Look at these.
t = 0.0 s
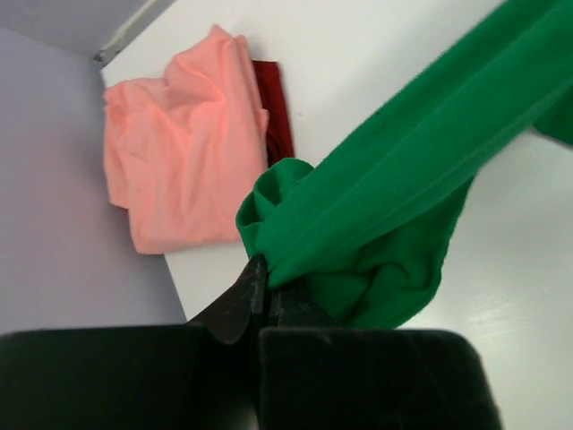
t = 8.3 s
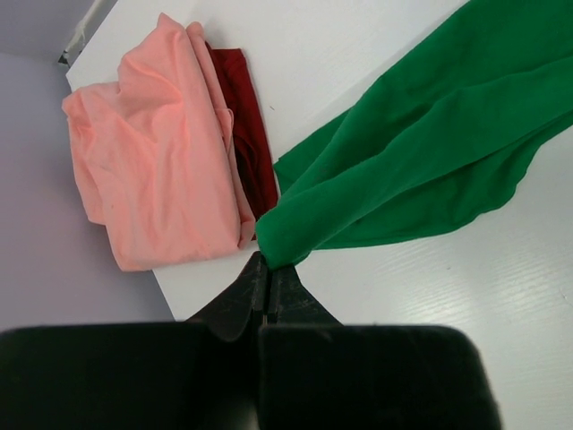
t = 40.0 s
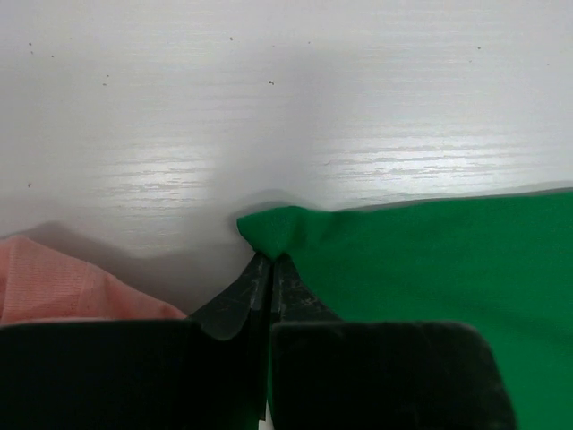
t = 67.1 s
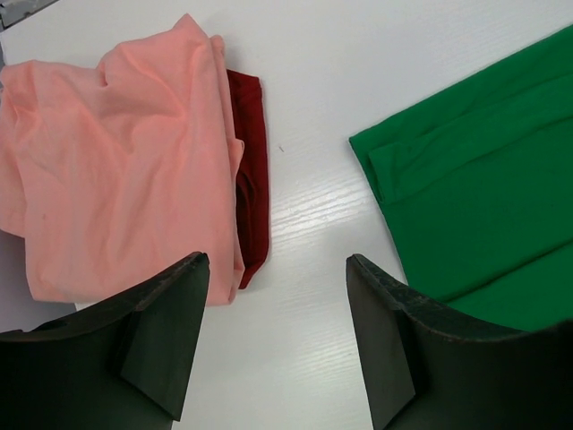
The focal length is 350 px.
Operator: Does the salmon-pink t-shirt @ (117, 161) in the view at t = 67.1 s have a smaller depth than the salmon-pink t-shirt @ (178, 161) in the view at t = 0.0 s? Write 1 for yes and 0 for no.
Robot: 1
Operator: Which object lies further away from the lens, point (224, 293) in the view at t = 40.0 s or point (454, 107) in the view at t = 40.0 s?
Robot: Point (454, 107) in the view at t = 40.0 s.
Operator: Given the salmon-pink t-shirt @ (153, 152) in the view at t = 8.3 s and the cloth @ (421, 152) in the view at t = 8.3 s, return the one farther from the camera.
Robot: The salmon-pink t-shirt.
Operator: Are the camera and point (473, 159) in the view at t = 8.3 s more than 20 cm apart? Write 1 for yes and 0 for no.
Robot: 1
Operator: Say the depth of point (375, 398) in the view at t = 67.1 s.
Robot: 10.3 cm.
